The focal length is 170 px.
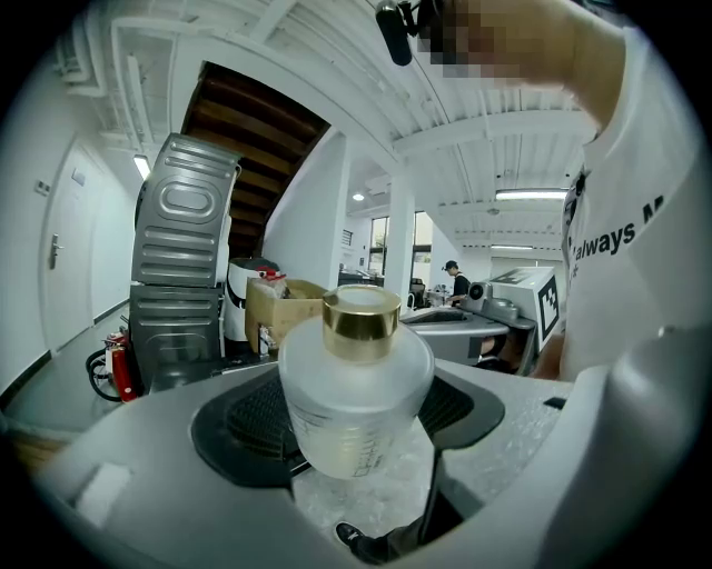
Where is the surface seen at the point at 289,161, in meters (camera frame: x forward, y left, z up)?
(1.530, 0.727, 1.337)

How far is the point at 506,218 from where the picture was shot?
2.64m

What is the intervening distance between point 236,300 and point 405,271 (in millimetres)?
1751

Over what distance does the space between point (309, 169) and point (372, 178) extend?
2.85 m

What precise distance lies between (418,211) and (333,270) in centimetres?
557.9

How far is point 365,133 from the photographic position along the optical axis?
1233mm

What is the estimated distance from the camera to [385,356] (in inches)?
2.39

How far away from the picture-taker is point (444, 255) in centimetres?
510.6

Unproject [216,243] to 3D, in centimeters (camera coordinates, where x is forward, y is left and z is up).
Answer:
(75.5, 76.9, 21.9)

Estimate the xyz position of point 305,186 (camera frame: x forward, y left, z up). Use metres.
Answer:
(1.690, 0.572, 1.098)

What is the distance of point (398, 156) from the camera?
1.56m

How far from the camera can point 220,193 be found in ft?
2.37

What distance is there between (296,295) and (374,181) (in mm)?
4137

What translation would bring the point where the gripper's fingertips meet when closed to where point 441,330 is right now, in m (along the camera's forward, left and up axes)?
(0.015, -0.061, 0.015)

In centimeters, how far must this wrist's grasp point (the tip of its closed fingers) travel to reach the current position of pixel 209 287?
103.9

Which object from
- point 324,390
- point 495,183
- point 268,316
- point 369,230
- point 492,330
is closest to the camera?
point 324,390

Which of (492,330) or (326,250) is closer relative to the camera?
(492,330)

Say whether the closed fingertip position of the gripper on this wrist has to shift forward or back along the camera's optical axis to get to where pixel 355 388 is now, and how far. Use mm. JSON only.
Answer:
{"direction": "back", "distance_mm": 56}

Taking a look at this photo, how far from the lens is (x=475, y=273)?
16.003 feet

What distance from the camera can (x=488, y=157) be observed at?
4.339 feet

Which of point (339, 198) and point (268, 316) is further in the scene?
point (339, 198)

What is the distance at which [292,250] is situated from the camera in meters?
1.77

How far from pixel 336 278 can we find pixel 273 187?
4.429 ft

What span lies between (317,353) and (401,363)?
0.03 metres

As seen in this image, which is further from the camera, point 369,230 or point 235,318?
point 369,230

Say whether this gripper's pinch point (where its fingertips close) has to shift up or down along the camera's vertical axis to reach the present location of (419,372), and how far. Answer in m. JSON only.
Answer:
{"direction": "up", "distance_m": 0.018}

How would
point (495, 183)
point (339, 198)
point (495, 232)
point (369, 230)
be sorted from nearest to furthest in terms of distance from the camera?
point (339, 198)
point (495, 183)
point (495, 232)
point (369, 230)
